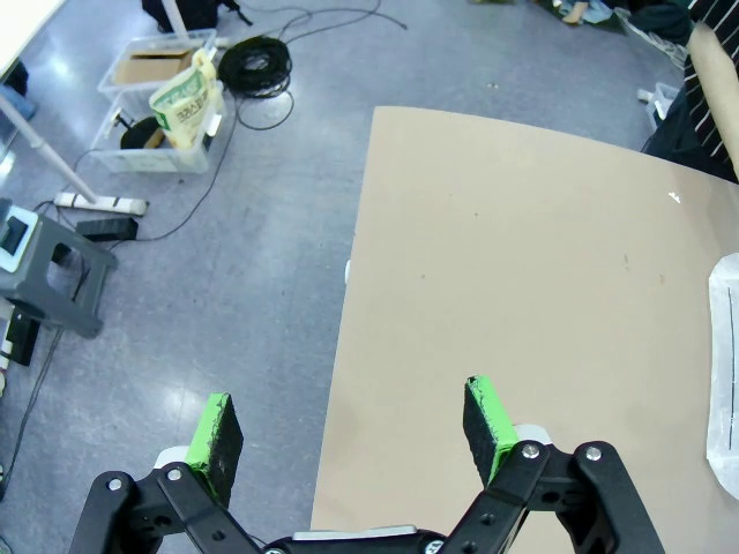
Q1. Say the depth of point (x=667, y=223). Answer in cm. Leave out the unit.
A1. 44.9

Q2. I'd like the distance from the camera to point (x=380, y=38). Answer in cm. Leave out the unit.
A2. 176.9

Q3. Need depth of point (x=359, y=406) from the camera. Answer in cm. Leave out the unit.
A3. 38.7

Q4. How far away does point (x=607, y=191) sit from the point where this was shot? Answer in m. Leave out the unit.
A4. 0.464

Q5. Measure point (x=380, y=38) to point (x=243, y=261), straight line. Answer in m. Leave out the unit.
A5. 1.249

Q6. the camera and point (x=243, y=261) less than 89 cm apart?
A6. nope

